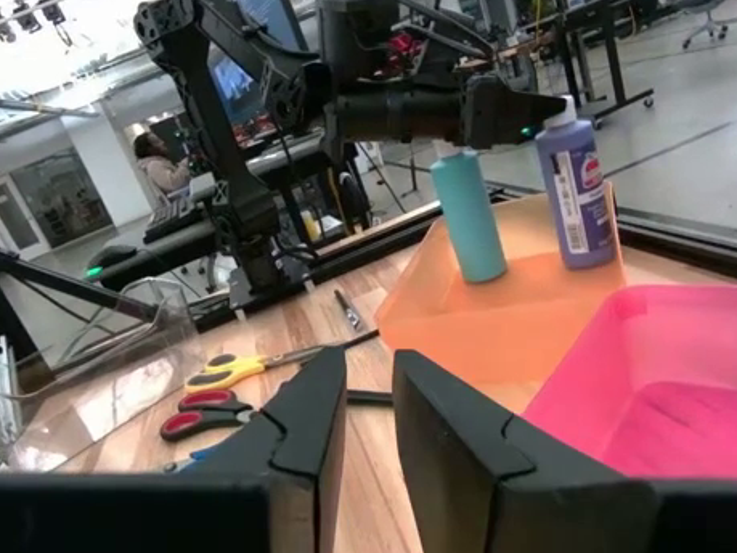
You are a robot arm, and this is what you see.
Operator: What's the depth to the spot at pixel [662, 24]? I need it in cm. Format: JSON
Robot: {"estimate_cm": 564.7}
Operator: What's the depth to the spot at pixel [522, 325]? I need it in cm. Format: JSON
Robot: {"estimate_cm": 38.2}
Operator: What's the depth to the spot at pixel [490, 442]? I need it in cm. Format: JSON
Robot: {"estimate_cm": 6.7}
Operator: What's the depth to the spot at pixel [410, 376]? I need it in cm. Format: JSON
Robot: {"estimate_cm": 8.9}
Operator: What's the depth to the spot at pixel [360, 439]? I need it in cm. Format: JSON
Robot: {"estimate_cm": 40.6}
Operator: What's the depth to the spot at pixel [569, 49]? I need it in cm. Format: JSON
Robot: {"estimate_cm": 463.1}
